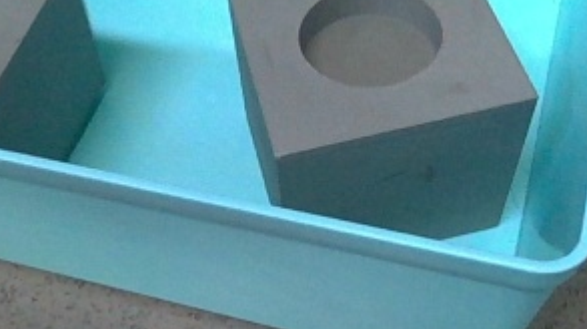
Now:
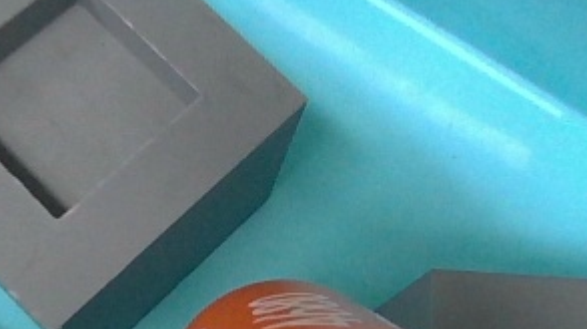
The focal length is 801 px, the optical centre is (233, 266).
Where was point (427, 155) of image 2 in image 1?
hidden
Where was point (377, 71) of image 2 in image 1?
out of view
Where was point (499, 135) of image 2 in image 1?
out of view
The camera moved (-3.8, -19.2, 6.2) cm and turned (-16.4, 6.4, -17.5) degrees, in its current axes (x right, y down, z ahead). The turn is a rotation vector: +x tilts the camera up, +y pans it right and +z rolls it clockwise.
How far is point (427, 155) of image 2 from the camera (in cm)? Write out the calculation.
In image 1: hidden, so can't triangulate
Depth by eye ≈ 29.7 cm
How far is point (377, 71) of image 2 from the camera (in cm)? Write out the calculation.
In image 1: out of view, so can't triangulate
Depth by eye ≈ 30.3 cm
